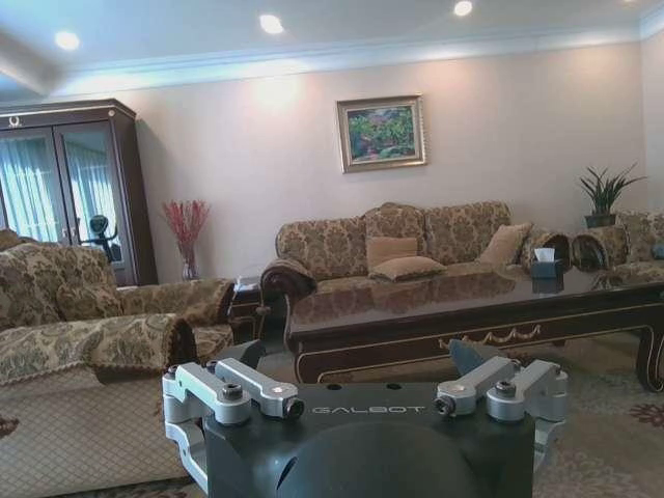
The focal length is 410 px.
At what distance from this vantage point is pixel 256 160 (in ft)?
12.368

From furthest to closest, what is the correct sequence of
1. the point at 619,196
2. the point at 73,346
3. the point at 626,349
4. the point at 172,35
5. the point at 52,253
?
the point at 619,196
the point at 172,35
the point at 626,349
the point at 52,253
the point at 73,346

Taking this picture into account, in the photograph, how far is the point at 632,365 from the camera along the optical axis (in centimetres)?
216.2

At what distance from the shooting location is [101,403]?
4.830ft

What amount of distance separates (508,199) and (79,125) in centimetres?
382.8

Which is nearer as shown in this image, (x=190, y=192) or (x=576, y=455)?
(x=576, y=455)

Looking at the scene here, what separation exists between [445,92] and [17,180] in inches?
149.14

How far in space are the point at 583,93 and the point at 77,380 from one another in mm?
4645

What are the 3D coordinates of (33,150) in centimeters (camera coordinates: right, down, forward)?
(-241.7, -84.1, 326.1)

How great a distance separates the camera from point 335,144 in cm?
381.3

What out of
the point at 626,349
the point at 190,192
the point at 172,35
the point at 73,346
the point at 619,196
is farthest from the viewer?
the point at 619,196

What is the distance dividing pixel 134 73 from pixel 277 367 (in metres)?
2.912

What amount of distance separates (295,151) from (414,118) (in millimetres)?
1162

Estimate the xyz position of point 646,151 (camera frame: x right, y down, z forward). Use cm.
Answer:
(310.6, -102.6, 402.0)

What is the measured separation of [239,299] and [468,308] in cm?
179.7

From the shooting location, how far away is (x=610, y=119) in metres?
3.986

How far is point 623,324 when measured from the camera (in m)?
1.817

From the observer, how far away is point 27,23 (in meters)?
2.905

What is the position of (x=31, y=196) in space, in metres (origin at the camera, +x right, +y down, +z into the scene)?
(-2.469, -0.480, 3.309)

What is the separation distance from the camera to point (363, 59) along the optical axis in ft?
12.398

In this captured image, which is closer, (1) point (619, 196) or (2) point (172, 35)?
(2) point (172, 35)

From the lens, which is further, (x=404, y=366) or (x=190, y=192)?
(x=190, y=192)

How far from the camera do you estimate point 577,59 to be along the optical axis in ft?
12.902
